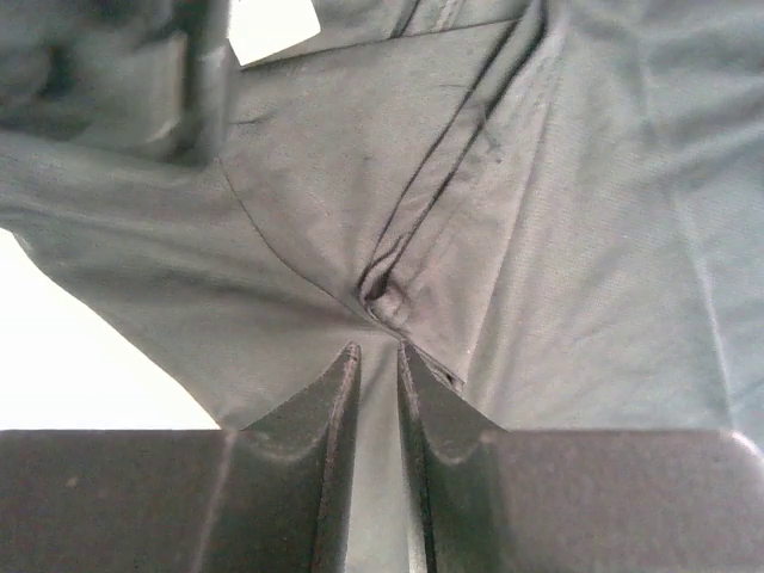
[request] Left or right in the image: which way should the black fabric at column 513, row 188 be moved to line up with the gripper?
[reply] Left.
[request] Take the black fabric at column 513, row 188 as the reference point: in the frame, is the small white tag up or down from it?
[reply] Up.
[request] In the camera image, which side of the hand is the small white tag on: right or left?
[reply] Left.
